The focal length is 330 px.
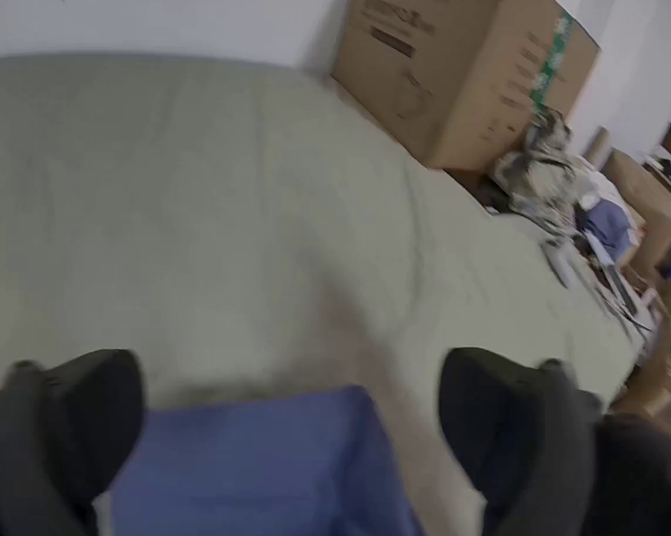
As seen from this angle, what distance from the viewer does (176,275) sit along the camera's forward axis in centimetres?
33.0

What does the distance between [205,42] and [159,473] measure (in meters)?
1.061

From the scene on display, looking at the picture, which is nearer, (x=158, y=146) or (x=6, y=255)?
(x=6, y=255)

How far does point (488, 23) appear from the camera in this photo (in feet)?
1.629

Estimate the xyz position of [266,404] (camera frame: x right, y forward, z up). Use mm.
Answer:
(-55, 268, -118)

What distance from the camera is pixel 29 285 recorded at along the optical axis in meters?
0.244

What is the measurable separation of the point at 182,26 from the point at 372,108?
2.059 feet

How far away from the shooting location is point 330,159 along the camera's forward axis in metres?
0.599

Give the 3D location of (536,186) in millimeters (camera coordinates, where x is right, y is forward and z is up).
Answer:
(475, 680, 166)

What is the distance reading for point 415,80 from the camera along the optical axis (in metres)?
0.710

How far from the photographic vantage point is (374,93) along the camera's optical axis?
84.9 cm

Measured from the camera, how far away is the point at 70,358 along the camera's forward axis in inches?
9.01

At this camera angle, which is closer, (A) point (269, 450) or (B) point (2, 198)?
(A) point (269, 450)

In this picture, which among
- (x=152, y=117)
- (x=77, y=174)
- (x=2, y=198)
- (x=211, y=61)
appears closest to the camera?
(x=2, y=198)

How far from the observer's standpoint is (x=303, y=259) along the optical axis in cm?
41.1

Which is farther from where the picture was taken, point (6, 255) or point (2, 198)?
point (2, 198)

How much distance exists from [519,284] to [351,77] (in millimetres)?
792

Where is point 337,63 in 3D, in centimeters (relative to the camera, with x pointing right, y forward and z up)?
(2.4, 98.6, 69.3)

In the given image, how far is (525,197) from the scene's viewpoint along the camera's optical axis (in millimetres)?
700

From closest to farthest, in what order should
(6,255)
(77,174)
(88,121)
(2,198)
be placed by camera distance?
1. (6,255)
2. (2,198)
3. (77,174)
4. (88,121)

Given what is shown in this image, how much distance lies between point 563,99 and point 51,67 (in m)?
1.417

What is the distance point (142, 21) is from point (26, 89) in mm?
427

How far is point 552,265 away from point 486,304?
0.286 m
